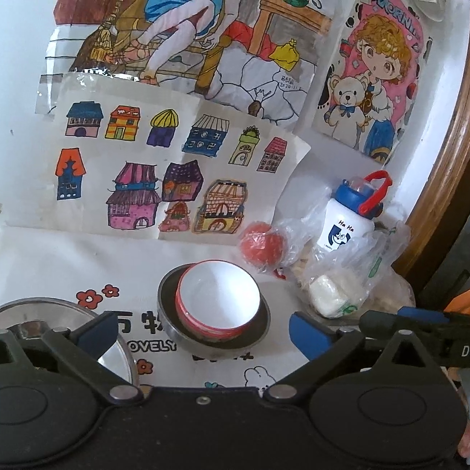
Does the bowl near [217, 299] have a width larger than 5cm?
Yes
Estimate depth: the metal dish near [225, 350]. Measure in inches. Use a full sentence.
The metal dish near [225, 350] has a depth from the camera of 9.8in.
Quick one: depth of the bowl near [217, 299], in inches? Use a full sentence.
The bowl near [217, 299] is at a depth of 11.2in.
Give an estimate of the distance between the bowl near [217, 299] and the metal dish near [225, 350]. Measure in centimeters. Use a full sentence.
The distance of the bowl near [217, 299] from the metal dish near [225, 350] is about 5.7cm.
